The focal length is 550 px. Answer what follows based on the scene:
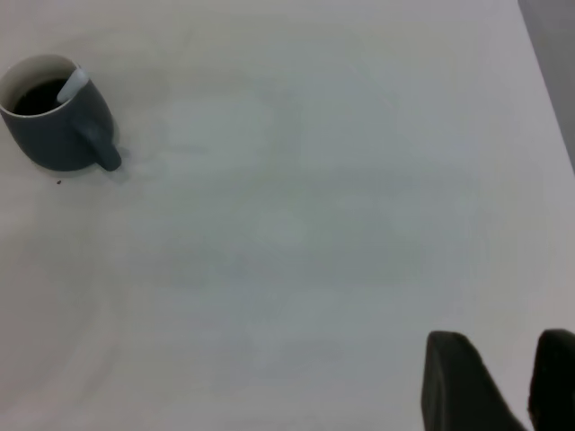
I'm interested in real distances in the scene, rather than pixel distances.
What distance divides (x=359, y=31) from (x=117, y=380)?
1.536ft

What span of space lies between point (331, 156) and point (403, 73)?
0.468 feet

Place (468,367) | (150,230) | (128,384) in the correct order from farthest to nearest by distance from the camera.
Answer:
(150,230) → (128,384) → (468,367)

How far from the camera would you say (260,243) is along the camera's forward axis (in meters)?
0.525

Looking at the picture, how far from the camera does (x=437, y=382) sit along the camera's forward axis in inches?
4.09

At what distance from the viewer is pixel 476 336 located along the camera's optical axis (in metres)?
0.483

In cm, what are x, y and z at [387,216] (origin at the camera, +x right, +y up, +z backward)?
(10.4, 0.3, -53.9)

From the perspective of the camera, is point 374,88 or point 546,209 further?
point 374,88

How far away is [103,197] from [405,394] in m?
0.340

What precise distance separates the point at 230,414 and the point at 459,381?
15.09 inches

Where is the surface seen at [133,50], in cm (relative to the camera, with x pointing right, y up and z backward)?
(-17.4, 19.8, -64.1)

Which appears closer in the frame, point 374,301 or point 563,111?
point 374,301

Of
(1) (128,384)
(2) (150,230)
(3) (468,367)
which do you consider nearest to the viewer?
(3) (468,367)

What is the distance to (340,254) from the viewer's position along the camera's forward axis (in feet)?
1.704

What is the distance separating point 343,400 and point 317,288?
101 mm

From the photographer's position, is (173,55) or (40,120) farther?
(173,55)

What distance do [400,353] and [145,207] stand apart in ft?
0.914

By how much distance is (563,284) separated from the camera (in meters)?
0.506

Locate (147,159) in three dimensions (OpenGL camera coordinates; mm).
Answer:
(-140, 63, -570)

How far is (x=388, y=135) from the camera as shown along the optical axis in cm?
58.5

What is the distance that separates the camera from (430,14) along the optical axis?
668mm

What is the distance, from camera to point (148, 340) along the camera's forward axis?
481 mm

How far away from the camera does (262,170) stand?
564 mm
